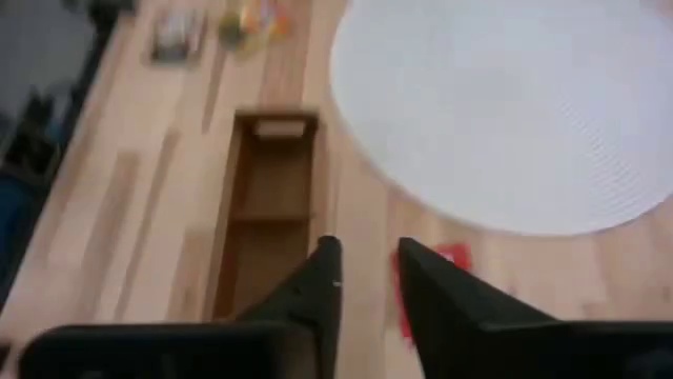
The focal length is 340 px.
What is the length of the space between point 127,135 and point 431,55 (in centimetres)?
32.5

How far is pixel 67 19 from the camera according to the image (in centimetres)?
40.5

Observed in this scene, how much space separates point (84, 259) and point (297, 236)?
188 millimetres

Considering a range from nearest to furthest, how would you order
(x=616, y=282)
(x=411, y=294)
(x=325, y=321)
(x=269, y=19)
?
(x=325, y=321)
(x=411, y=294)
(x=616, y=282)
(x=269, y=19)

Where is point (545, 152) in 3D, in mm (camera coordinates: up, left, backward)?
(36, -193, -315)

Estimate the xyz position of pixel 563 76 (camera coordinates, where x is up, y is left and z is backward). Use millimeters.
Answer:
(118, -231, -345)

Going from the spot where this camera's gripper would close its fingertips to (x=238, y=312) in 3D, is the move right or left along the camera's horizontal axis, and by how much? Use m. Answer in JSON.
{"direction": "left", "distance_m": 0.091}

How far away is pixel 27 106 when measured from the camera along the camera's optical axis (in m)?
0.310

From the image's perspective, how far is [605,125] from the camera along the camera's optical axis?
1.058 ft

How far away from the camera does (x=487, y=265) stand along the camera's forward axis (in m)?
0.281

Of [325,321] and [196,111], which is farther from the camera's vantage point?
[196,111]

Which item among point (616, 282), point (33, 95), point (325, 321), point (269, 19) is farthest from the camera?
point (269, 19)

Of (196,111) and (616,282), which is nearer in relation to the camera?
(616,282)

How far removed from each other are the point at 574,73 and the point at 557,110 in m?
0.052

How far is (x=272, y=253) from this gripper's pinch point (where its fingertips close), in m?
0.197

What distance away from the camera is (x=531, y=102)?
1.100ft

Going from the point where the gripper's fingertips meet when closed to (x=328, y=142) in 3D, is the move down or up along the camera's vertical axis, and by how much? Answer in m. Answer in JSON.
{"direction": "up", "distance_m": 0.065}

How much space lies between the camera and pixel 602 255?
28.0 centimetres

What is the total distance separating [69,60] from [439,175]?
1.383ft

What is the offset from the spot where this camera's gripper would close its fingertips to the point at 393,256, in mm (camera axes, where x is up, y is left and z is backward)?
(-36, -37, -177)

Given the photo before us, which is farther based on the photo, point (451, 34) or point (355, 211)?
point (451, 34)

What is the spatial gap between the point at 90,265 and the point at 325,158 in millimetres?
226

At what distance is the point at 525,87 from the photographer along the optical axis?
34.2cm

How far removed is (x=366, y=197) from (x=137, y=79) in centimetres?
28.1

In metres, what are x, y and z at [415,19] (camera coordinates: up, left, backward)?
(0.193, -0.088, -0.381)

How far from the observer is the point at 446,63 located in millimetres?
357

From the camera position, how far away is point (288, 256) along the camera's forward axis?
290mm
